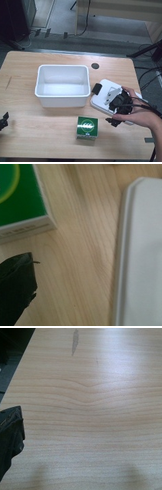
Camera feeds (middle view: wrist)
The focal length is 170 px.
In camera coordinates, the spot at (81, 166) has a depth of 8 inches.
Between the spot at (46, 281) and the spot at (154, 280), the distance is 5 inches.
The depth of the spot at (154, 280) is 7 inches.
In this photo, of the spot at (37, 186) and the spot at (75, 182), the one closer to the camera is the spot at (37, 186).
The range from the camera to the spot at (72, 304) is 8 inches.
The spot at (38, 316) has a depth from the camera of 8 inches.
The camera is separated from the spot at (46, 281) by 8 inches.
